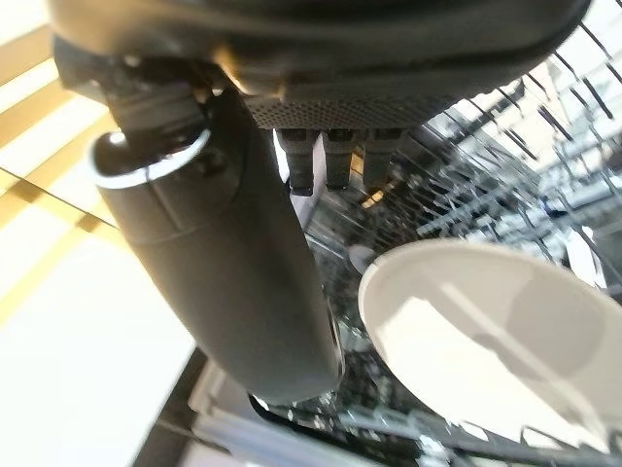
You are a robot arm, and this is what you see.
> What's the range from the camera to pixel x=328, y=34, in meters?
It's roughly 0.041 m from the lens.
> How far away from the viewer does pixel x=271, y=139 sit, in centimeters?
Roughly 9.3 cm.
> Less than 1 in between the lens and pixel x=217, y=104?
no
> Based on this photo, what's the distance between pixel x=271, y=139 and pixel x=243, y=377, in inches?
About 2.8 in apart.
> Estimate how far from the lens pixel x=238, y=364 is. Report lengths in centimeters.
7.5 cm from the camera.
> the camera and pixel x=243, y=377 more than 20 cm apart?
no
